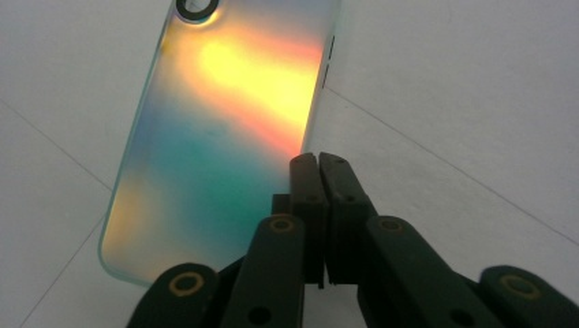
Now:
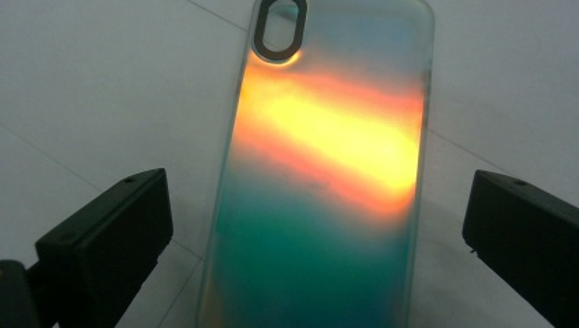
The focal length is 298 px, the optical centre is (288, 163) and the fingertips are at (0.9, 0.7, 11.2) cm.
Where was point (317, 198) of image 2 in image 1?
[213, 144]
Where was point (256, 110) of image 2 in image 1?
[171, 65]
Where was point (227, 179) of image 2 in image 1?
[139, 124]
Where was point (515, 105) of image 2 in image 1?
[421, 73]
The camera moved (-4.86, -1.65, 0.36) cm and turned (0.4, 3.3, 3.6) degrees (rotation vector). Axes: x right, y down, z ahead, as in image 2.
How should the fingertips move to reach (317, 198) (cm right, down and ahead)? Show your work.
Same point in image 1: (213, 144)
Lens distortion: small
Corrected for the turn = (213, 144) rotated by (-0.4, -3.3, -3.6) degrees = (193, 151)
Disparity in x = 193 - 317 = -124 px
Pixels from centre = 193 - 288 = -95 px
Depth = (focal length · move right - pixels from centre · move ahead) / disparity = (298 · (-4.86) - (-95) · 0.36) / (-124) = (-1448.28 - (-34.2)) / (-124) = -1414.08 / (-124) = 11.4 cm
Right of the camera = (x - centre x) · depth / focal length = (317 - 288) · 11.4 / 298 = 1.1 cm
Down from the camera = (y - centre y) · depth / focal length = (198 - 163) · 11.4 / 298 = 1.3 cm
From the fingertips = (right, down, depth) - fingertips = (1.1, 1.3, 11.4) - (0.9, 0.7, 11.2) = (0.2, 0.6, 0.2) cm
Between the fingers? yes
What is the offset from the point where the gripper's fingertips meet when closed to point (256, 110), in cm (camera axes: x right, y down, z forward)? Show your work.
Same point in image 1: (171, 65)
Lens distortion: small
Corrected for the turn = (171, 65) rotated by (-0.4, -3.3, -3.6) degrees = (145, 73)
Disparity in x = 145 - 256 = -111 px
Pixels from centre = 145 - 288 = -143 px
Depth = (focal length · move right - pixels from centre · move ahead) / disparity = (298 · (-4.86) - (-143) · 0.36) / (-111) = (-1448.28 - (-51.48)) / (-111) = -1396.8 / (-111) = 12.6 cm
Right of the camera = (x - centre x) · depth / focal length = (256 - 288) · 12.6 / 298 = -1.4 cm
Down from the camera = (y - centre y) · depth / focal length = (110 - 163) · 12.6 / 298 = -2.2 cm
From the fingertips = (right, down, depth) - fingertips = (-1.4, -2.2, 12.6) - (0.9, 0.7, 11.2) = (-2.3, -2.9, 1.4) cm
Between the fingers? no
